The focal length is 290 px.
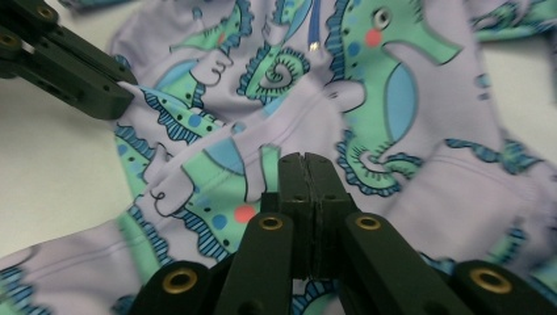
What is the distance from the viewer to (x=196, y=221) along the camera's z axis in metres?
0.104

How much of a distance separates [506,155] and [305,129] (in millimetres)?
75

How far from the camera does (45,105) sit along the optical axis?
0.163 metres

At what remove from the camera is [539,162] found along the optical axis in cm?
10.3

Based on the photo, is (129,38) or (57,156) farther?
(129,38)

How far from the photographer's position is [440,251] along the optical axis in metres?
0.086

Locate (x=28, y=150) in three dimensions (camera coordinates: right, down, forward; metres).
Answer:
(-0.131, -0.004, 0.148)

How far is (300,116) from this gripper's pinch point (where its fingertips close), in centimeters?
2.7

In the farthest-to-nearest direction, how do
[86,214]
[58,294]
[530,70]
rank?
1. [530,70]
2. [86,214]
3. [58,294]

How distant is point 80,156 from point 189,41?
0.089m

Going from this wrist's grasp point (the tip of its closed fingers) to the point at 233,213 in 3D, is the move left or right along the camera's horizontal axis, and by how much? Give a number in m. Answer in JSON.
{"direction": "left", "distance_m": 0.025}

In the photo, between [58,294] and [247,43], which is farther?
[247,43]

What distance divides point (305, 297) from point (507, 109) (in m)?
0.135

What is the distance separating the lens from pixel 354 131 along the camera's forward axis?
0.125 m

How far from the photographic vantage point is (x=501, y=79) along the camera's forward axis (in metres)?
0.149

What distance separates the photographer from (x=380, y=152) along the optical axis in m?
0.118

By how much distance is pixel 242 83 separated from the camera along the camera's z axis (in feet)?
0.488

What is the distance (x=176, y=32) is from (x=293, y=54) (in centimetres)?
7.9

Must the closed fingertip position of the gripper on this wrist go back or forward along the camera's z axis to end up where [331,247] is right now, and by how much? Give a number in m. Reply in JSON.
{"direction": "back", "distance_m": 0.040}

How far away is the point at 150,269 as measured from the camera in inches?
3.86

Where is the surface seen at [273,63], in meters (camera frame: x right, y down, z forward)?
(-0.002, -0.049, 0.150)

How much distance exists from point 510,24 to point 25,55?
0.235 m

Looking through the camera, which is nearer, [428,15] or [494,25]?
[428,15]

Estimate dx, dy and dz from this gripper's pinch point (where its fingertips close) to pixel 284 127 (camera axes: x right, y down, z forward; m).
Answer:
(-0.006, -0.019, 0.011)

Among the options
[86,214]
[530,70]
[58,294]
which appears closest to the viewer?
[58,294]

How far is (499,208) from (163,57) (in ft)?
0.579

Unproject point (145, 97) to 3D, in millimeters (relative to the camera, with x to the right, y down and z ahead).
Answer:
(-62, -28, 133)
